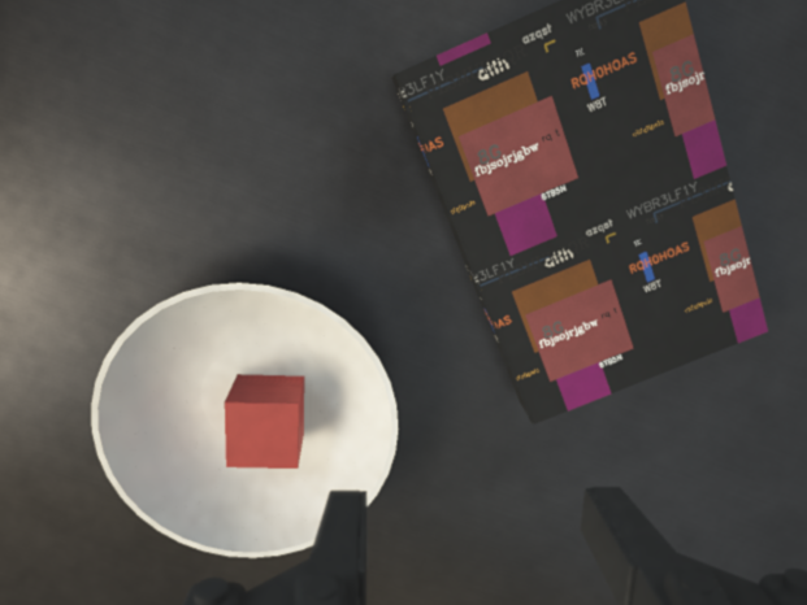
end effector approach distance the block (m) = 0.188
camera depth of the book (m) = 0.305
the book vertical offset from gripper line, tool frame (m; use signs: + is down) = -0.039
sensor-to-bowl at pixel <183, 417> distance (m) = 0.354
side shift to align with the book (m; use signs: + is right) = 0.083
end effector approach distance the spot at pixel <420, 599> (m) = 0.232
